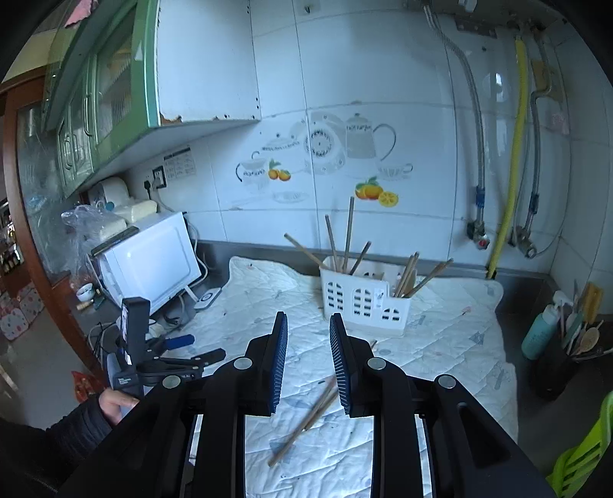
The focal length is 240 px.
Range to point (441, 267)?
around 0.348 metres

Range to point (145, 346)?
around 0.227 metres

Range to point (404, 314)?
around 0.440 metres

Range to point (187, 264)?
around 0.725 metres

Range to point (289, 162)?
around 0.549 metres

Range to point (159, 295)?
around 0.632 metres

